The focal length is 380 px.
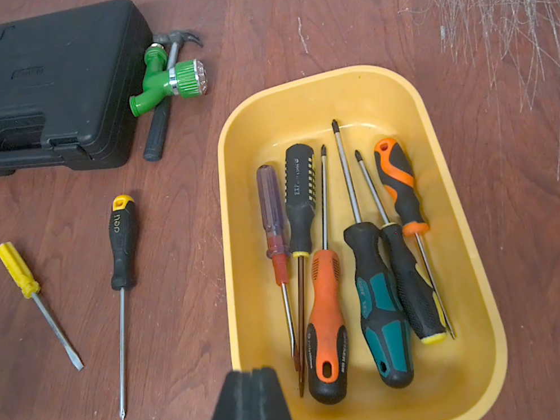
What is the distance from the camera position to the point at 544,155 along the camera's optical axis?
0.33 m

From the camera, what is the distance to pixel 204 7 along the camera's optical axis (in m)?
0.48

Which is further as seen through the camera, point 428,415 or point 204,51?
point 204,51

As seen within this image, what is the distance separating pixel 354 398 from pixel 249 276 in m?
0.11

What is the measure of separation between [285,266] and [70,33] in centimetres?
36.7

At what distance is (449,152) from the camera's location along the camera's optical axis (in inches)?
13.56

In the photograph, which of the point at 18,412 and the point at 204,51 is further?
the point at 204,51

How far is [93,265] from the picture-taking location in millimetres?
378

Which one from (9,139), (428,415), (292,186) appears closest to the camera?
(428,415)

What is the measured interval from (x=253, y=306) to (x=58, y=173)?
29.2cm

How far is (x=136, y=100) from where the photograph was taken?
387 millimetres

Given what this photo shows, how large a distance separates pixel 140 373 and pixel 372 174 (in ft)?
0.86

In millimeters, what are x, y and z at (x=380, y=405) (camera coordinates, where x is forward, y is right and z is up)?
(280, 68, -125)

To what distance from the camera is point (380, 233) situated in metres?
0.31

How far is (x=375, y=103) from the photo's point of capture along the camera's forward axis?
33.6cm

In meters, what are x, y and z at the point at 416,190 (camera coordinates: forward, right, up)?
(0.329, 0.113, 0.017)

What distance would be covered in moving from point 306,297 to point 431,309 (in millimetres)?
93

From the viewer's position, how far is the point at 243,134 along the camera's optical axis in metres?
0.34

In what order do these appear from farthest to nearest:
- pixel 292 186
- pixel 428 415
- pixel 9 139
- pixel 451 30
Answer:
pixel 9 139
pixel 451 30
pixel 292 186
pixel 428 415

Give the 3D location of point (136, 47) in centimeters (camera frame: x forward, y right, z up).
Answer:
(43.3, -17.3, 18.2)

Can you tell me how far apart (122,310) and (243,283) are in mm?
136

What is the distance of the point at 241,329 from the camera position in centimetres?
26.8

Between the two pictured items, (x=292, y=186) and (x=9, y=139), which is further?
(x=9, y=139)
